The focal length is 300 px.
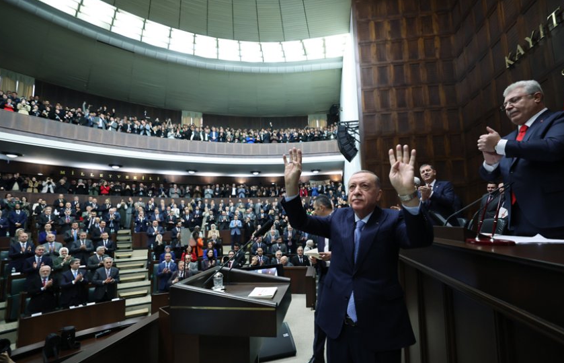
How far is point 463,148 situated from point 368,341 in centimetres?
673

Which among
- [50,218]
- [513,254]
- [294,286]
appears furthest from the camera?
[50,218]

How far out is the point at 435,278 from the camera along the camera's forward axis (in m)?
1.54

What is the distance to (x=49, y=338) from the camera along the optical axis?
268 cm

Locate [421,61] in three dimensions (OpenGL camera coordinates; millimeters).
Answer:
(3362, 2882, -7163)

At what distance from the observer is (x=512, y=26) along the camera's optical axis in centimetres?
478

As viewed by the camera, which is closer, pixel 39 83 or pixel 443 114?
pixel 443 114

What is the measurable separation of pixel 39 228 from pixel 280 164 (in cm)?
1035

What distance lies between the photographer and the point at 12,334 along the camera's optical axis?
4.50 m

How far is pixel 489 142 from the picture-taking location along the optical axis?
5.44ft

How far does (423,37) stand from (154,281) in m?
8.19

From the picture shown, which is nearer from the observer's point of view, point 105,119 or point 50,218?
point 50,218

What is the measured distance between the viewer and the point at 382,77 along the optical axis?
292 inches

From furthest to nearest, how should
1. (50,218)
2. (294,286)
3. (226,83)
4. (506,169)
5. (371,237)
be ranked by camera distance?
(226,83)
(50,218)
(294,286)
(506,169)
(371,237)

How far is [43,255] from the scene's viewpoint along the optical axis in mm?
5262

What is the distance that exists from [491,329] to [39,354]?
11.7 feet

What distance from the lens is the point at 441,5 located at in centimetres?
710

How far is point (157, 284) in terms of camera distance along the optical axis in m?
5.90

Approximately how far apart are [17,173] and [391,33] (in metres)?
14.6

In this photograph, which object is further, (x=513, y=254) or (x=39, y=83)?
(x=39, y=83)

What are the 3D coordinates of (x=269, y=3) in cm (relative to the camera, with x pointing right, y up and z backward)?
(-47, 700, -1176)

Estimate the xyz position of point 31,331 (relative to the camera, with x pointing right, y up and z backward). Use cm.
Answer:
(-323, -193, -387)

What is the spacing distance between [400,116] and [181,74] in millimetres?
11656
